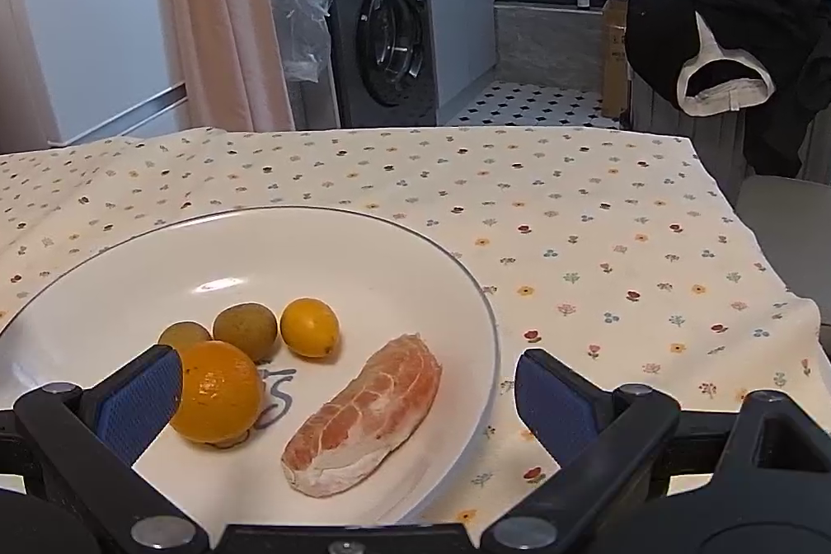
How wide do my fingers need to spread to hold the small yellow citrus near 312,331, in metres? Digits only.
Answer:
0.025
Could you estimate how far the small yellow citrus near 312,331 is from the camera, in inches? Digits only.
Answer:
9.7
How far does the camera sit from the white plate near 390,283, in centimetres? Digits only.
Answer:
26.5
